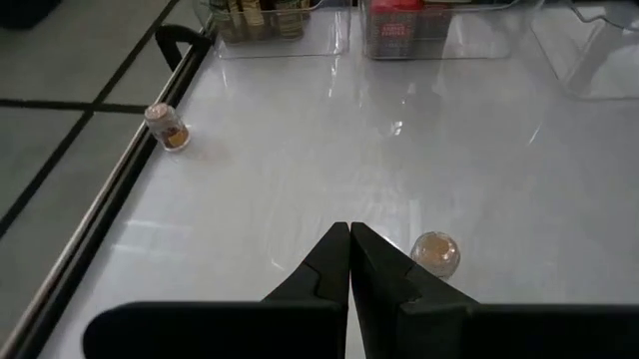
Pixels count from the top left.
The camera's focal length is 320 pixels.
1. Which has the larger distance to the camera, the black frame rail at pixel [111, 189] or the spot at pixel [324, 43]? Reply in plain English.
The spot at pixel [324, 43] is further.
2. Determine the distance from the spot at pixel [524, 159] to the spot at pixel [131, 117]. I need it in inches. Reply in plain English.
Just about 76.4 inches.
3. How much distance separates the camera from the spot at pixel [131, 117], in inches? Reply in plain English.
Looks like 70.2 inches.
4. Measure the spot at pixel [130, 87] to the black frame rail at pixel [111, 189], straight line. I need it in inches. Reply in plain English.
Around 73.9 inches, point to point.
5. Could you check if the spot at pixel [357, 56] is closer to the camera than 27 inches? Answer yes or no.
yes
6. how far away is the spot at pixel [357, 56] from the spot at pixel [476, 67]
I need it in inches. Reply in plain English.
My estimate is 7.0 inches.
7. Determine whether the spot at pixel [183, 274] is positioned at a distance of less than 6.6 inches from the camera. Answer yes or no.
no
